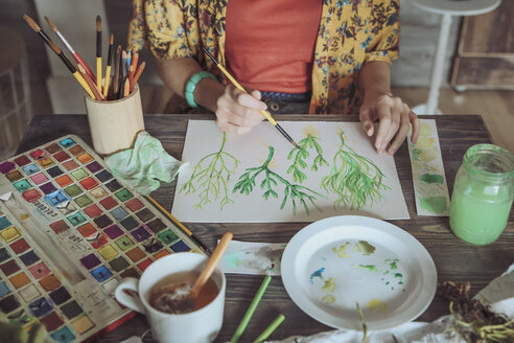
Compute the norm of the vector from the small paper swatch located at 428,172 to the watercolor palette located at 358,273. A rough figure will do.

0.22 m

How about the green crumpled paper, does it exceed 0.05 m across? Yes or no?

yes

The brush holder cup located at 115,122 — how wide is it in reality? A rough figure will do.

0.09 m

Width across the small paper swatch located at 428,172, please. A rough figure will do.

0.04 m

Looking at the picture, what's the actual width of the watercolor palette located at 358,273? A rough figure will do.

0.19 m

